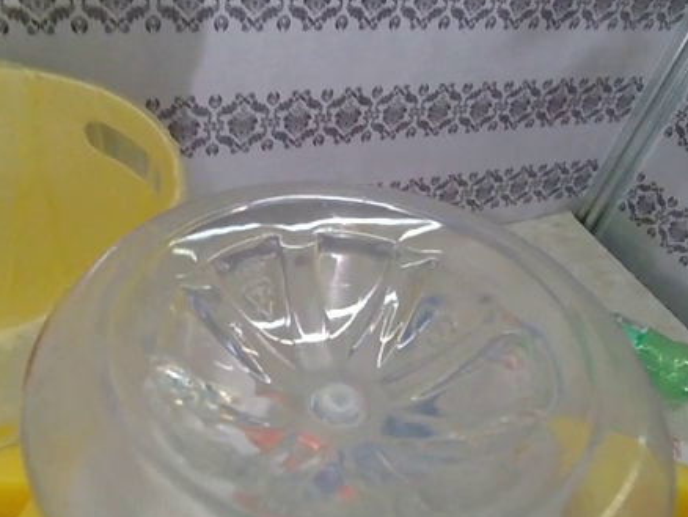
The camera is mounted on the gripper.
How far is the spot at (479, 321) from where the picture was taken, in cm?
9.6 centimetres.
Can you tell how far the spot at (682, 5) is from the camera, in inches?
30.0 inches.
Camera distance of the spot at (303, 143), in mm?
667 millimetres.
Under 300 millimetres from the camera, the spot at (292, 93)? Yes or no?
No.
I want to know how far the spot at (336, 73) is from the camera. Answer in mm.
622 millimetres.
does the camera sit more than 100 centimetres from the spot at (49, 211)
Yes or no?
No.
